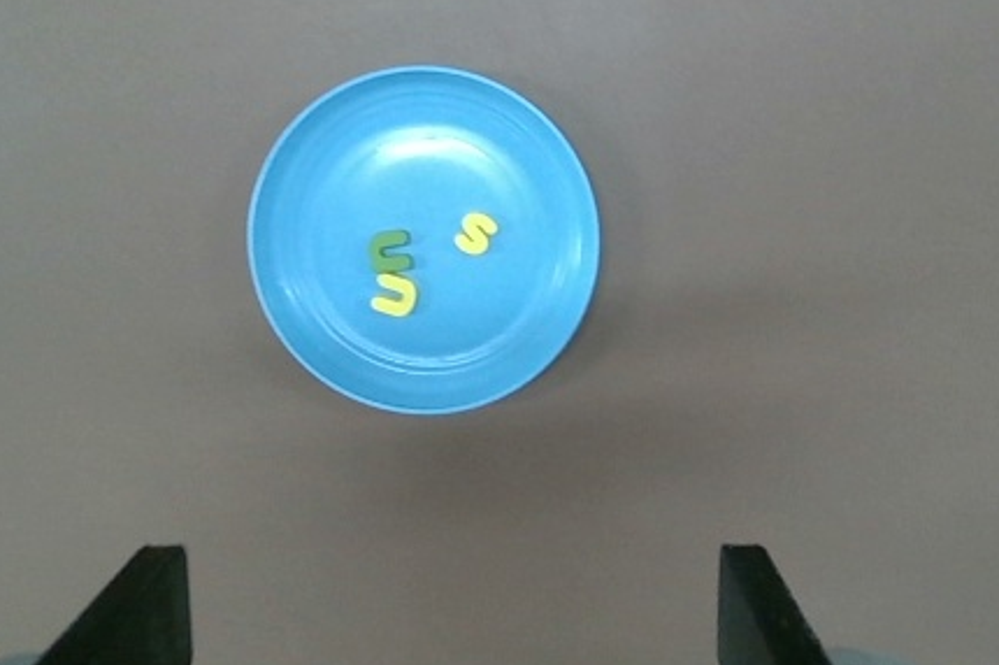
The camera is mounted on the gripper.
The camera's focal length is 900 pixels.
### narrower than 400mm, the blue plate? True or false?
true

